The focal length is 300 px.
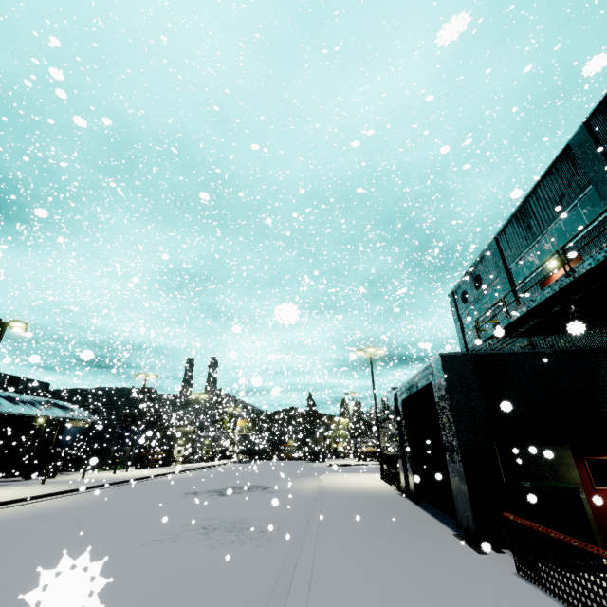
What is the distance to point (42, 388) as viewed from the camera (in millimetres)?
41719

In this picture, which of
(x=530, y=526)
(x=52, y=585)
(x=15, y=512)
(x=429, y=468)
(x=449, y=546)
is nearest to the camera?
(x=52, y=585)

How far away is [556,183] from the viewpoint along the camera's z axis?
15.1m

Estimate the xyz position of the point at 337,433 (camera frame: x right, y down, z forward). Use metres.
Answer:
(7.03, 27.24, 63.41)

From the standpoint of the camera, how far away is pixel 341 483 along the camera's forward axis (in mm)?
20391

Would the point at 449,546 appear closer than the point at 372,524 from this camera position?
Yes

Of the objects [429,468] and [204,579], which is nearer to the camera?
[204,579]

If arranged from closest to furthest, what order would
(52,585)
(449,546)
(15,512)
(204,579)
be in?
(52,585) → (204,579) → (449,546) → (15,512)

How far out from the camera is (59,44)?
216 inches

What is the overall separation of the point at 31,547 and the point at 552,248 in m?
24.1

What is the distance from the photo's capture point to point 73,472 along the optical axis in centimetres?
3344

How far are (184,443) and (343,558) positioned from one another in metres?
46.7

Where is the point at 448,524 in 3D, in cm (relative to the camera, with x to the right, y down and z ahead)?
(460, 704, 965)

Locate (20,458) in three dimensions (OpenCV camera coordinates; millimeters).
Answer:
(-30054, 16462, 32219)

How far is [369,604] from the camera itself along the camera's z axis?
4883mm

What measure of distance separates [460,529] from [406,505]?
165 inches

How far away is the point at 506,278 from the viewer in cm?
1920

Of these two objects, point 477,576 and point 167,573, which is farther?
point 167,573

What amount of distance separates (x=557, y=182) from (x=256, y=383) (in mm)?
18300

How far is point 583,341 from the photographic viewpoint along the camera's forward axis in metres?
13.9

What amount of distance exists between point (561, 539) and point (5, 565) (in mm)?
12085

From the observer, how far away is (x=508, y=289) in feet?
62.5

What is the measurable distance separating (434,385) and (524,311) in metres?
6.05
